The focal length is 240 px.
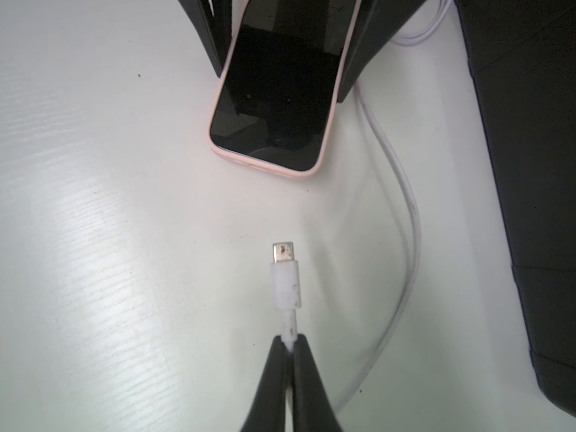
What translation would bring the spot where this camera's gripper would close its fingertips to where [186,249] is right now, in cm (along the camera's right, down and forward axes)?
(-6.5, -2.9, 6.0)

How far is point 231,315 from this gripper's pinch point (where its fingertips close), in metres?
0.074

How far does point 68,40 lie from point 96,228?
0.367 feet

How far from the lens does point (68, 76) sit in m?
0.147

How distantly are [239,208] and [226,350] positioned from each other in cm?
8.6

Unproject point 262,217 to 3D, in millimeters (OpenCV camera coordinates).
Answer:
(-18, 1, 170)

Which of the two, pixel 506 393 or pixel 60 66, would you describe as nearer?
pixel 60 66

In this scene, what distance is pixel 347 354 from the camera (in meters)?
0.178

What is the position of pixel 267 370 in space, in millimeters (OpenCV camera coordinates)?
(-6, 45, 76)

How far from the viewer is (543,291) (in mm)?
199

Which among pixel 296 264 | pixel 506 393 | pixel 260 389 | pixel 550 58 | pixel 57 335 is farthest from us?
pixel 506 393

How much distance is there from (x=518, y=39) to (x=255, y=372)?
0.304 metres

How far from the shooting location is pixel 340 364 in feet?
0.577

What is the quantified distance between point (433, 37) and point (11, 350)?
37.9 centimetres

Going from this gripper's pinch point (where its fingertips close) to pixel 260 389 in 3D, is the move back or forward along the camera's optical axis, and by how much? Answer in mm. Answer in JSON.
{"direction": "back", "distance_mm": 27}

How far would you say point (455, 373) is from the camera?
0.201m

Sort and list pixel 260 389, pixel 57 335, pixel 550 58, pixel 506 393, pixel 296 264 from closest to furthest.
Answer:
pixel 260 389
pixel 296 264
pixel 57 335
pixel 550 58
pixel 506 393

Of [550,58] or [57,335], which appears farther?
[550,58]

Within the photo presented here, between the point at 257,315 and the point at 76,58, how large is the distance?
190mm

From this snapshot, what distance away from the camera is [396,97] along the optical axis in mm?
211

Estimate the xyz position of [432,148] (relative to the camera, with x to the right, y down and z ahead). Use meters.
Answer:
(0.130, -0.057, 0.217)

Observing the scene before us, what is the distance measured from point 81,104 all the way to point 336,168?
0.565 feet

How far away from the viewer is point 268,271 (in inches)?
6.60

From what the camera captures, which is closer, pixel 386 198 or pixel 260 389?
pixel 260 389

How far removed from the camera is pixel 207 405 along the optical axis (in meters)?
0.150

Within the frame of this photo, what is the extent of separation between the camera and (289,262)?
89mm

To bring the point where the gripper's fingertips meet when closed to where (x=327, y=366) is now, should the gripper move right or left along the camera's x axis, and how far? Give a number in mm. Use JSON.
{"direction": "right", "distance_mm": 28}
